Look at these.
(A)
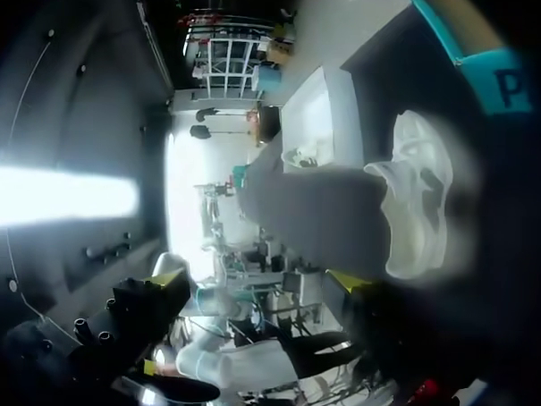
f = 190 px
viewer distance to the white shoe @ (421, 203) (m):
0.21
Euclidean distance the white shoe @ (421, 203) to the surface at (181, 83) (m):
5.63
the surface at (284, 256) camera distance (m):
2.60
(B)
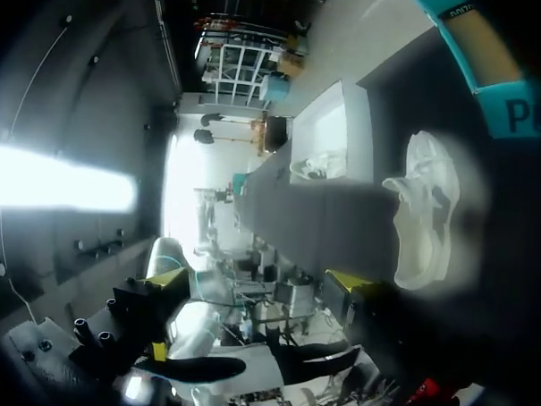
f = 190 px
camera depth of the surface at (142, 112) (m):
3.05
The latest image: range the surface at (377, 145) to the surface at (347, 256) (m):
0.34
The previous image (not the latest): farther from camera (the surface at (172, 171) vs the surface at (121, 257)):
surface at (172, 171)
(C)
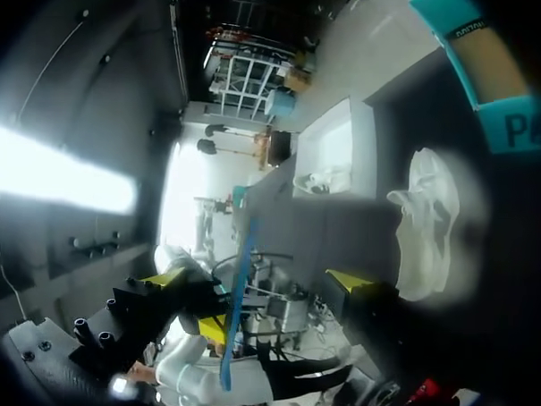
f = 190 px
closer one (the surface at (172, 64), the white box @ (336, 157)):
white box @ (336, 157)
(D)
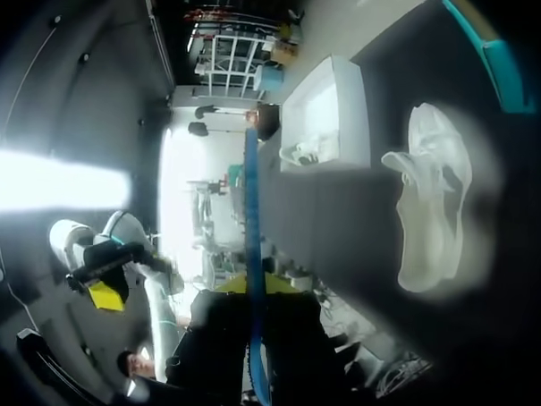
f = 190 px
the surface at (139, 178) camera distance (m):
3.88
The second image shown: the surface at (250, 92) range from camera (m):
4.04
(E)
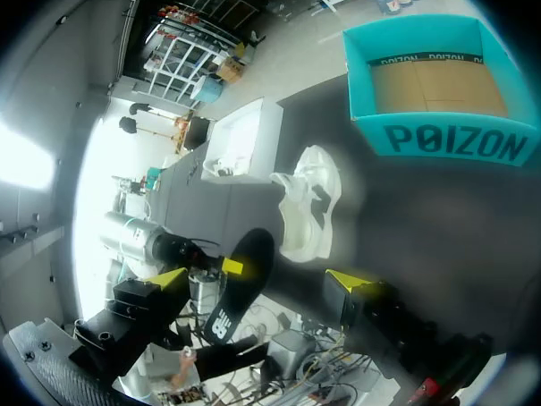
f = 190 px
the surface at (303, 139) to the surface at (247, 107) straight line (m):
0.27
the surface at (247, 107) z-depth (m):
0.65
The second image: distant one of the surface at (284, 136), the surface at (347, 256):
surface at (284, 136)
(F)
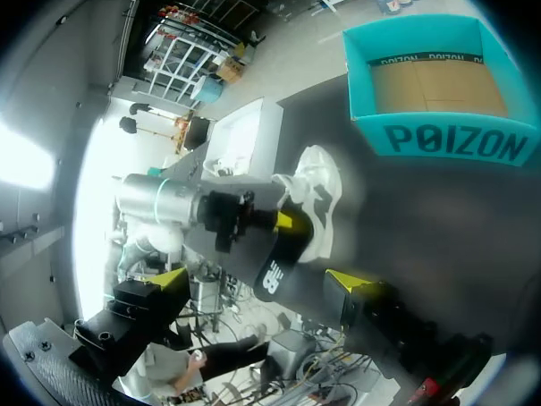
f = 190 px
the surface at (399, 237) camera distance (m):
0.31
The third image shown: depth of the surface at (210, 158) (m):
4.50
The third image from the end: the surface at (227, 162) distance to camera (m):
4.43
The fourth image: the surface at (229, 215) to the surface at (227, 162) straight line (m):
1.28
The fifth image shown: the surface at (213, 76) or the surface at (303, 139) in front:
surface at (303, 139)
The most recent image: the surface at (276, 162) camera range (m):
0.62
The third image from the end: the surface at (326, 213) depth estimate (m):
0.59
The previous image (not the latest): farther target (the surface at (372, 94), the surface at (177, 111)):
surface at (177, 111)
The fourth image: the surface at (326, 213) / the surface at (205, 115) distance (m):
4.68
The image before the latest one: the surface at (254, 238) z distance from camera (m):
0.38
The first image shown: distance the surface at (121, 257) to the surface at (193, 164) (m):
2.76
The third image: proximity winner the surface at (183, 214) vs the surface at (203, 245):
surface at (203, 245)
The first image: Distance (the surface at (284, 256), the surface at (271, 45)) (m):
3.34
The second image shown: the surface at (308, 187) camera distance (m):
0.83
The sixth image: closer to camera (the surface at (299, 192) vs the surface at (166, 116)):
surface at (299, 192)
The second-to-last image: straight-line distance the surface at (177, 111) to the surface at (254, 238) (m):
5.01
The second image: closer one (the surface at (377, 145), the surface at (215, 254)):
surface at (377, 145)
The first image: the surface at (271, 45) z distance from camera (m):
2.29
